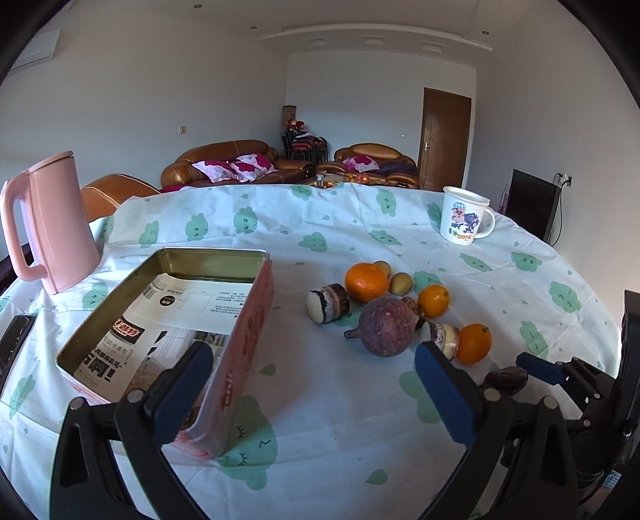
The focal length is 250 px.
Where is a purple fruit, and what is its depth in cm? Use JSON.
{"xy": [385, 329], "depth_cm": 17.5}
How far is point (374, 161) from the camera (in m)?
3.35
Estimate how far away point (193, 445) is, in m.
0.10
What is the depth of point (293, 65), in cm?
344.9
